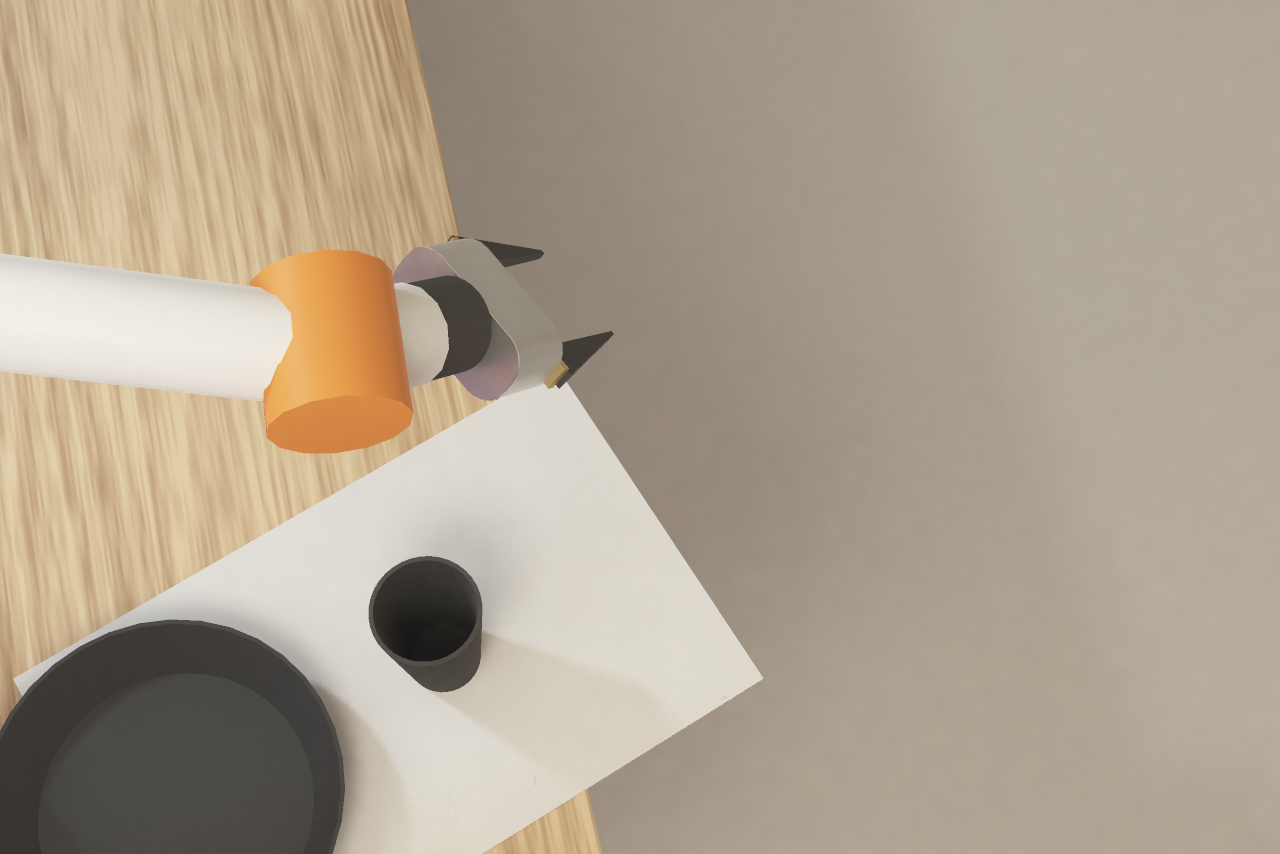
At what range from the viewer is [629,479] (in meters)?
1.438

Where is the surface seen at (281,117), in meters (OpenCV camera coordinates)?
(-0.276, -0.239, 1.551)

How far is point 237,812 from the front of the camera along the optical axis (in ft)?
4.436

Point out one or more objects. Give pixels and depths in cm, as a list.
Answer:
- cup [429, 621]: 139.0 cm

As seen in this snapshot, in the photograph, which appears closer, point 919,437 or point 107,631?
point 107,631

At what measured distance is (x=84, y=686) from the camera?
136.7 centimetres

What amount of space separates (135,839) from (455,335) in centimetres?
43.4

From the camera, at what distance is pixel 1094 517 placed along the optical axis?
7.021 ft

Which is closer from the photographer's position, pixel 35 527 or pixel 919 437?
pixel 35 527

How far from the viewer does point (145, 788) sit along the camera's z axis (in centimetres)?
135.9

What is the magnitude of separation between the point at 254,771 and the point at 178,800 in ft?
0.176

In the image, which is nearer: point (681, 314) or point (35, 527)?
point (35, 527)

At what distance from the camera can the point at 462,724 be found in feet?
4.514

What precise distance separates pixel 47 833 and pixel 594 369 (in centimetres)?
98.7

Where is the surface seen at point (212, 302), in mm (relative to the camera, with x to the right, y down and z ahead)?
(-231, -67, 1088)

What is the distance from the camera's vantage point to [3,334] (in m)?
1.056

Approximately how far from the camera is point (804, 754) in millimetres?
2053

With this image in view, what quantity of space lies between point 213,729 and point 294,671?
7.9 centimetres
